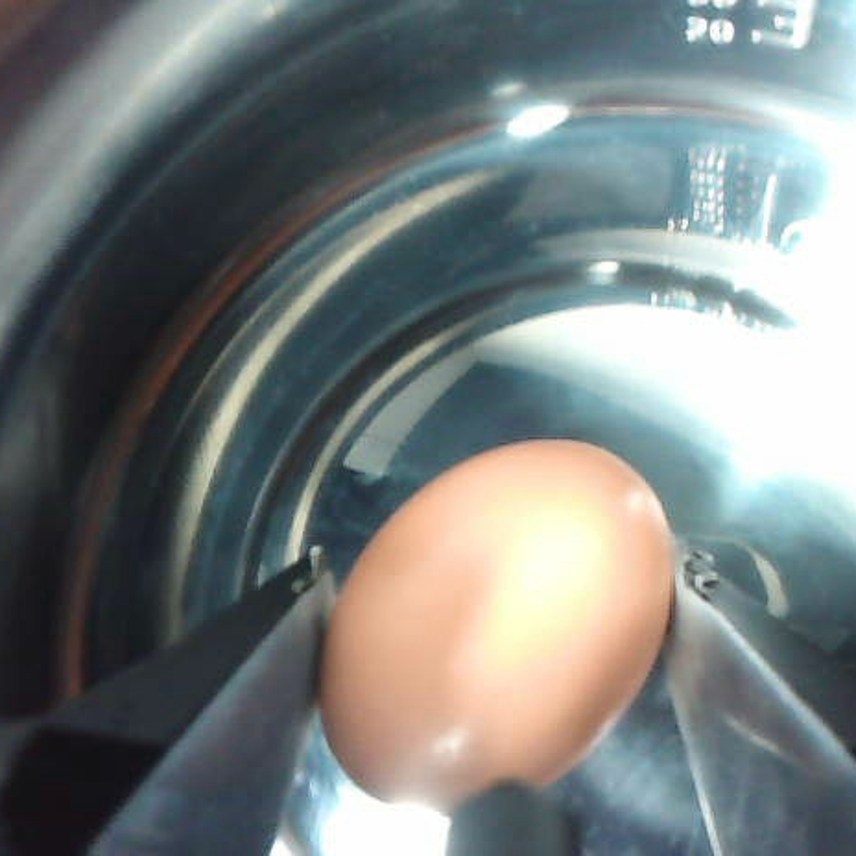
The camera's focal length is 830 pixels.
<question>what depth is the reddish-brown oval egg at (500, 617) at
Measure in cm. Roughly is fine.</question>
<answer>Maybe 10 centimeters.</answer>
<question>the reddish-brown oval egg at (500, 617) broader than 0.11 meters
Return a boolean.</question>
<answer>False</answer>
